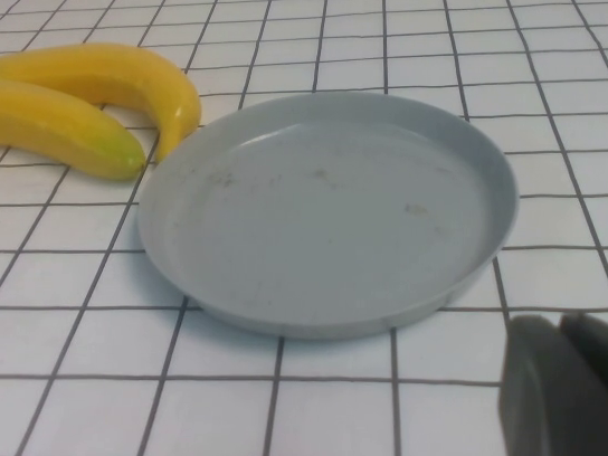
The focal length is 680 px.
What's the camera depth reading for the spot at x=122, y=435?
~266mm
Compute the depth of the grey plate near x=323, y=211 in camera coordinates.
~357mm
Is the spot at x=361, y=113 or the spot at x=399, y=236 the nearer one?
the spot at x=399, y=236
How far from the camera would you say the spot at x=493, y=427 is?
~255mm
what's the real distance the spot at x=493, y=427 to the grey plate near x=323, y=211
~145mm
What's farther from the viewpoint: the spot at x=145, y=58 or the spot at x=151, y=281?
the spot at x=145, y=58
From where this photo was taken, how far away is the spot at x=43, y=339?
~307mm
How far would I have to move to get from the spot at x=151, y=281 to the spot at x=122, y=435 in a straight line?
~85mm
